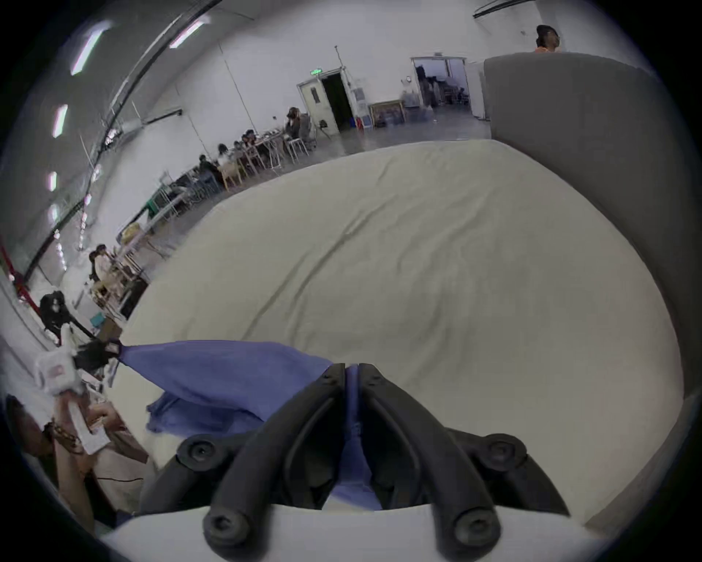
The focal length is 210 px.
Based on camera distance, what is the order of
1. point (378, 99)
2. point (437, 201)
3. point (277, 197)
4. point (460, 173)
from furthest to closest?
point (378, 99) > point (277, 197) > point (460, 173) > point (437, 201)

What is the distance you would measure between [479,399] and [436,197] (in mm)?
495

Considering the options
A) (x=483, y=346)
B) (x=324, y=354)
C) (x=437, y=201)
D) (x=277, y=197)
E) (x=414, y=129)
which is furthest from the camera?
(x=414, y=129)

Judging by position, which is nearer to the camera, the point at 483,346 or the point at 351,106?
the point at 483,346

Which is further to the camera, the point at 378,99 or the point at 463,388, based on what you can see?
the point at 378,99

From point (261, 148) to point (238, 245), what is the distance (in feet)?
17.995

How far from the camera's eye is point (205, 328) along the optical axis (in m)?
0.418

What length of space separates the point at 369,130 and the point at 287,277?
252.90 inches

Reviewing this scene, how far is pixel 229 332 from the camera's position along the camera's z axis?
38.6cm

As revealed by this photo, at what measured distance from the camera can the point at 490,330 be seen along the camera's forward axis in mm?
247

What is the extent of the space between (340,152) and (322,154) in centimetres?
50.9

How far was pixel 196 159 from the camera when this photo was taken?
20.064 feet

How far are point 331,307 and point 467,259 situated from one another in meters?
0.260

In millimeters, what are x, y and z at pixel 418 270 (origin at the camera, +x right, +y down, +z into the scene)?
(119, -19, 358)

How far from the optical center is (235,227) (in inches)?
31.38

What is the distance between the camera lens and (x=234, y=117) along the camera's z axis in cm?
512.3

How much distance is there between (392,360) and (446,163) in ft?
2.484

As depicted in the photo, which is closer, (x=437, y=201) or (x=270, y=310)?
(x=270, y=310)

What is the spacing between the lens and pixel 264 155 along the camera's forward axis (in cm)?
465.0

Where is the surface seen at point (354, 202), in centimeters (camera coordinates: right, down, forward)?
(1.2, -23.7, 59.9)

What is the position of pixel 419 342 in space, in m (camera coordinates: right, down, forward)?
(0.095, 0.085, 0.271)

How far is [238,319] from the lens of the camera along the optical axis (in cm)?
40.3

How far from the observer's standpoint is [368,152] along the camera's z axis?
39.67 inches
